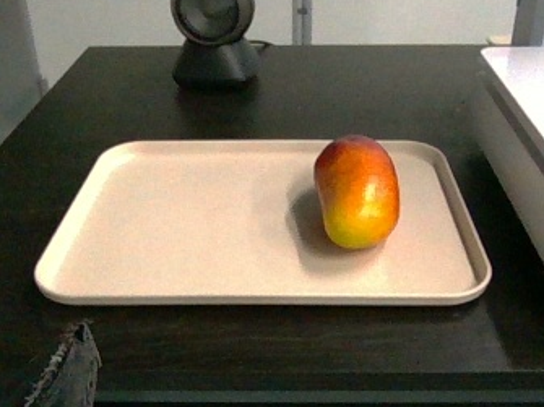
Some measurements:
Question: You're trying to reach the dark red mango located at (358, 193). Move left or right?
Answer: Right

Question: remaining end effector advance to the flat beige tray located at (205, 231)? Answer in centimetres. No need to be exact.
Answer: 34 centimetres

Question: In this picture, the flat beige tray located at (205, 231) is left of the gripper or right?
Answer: Left

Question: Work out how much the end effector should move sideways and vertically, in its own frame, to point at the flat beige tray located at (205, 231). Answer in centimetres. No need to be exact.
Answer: Left 8 centimetres; down 21 centimetres

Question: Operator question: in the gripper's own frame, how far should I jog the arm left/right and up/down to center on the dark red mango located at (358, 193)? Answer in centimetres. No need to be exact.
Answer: Right 3 centimetres; down 16 centimetres

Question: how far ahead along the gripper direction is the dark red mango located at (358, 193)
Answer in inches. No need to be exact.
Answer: 12 inches

